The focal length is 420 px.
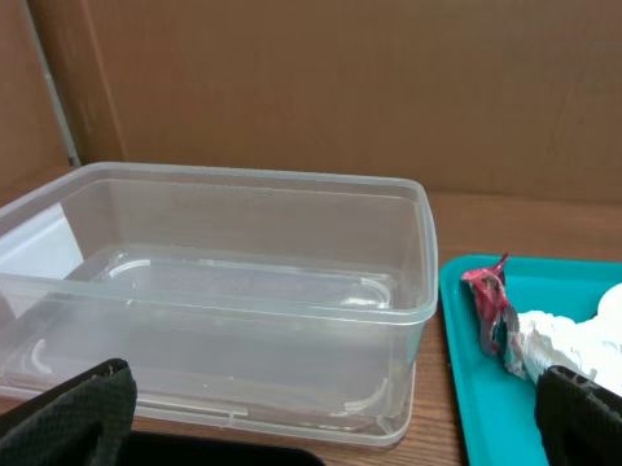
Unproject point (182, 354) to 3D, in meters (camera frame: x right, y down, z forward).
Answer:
(-0.084, 0.080, 0.282)

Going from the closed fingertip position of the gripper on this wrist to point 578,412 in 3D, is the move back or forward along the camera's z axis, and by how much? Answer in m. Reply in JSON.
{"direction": "back", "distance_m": 0.018}

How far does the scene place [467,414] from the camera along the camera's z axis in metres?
0.260

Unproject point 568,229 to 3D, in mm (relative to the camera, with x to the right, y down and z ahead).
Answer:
(312, -4, 488)

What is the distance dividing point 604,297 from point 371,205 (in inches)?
8.34

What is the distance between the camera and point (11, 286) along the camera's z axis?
0.254 m

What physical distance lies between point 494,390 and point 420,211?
0.139 metres

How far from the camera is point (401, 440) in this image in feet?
0.857

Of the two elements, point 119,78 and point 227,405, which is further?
point 119,78

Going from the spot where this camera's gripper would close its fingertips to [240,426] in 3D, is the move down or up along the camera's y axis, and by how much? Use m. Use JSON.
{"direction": "down", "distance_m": 0.091}

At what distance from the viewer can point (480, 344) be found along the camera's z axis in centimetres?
32.7

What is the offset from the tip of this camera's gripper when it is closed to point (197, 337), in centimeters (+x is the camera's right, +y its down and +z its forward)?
(-7.5, 3.1, 17.2)

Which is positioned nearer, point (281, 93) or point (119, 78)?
point (281, 93)

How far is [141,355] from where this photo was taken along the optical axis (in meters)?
0.291

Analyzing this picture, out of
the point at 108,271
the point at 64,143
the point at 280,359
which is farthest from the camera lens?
the point at 64,143

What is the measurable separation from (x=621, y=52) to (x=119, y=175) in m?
0.570

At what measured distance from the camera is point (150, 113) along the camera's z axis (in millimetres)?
644

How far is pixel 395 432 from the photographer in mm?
263

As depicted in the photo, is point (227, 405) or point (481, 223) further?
point (481, 223)

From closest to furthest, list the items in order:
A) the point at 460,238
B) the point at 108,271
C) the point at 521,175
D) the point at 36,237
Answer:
the point at 36,237, the point at 108,271, the point at 460,238, the point at 521,175

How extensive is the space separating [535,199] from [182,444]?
531 millimetres

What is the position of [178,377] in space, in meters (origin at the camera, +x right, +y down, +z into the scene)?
(-0.091, 0.100, 0.297)

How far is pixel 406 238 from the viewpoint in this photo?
0.374 meters

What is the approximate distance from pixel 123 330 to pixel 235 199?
0.161m

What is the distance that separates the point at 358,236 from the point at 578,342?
0.662 ft

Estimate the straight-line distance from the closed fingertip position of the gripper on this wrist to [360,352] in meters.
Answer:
0.155

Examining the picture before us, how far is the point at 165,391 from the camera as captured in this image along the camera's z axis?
0.299m
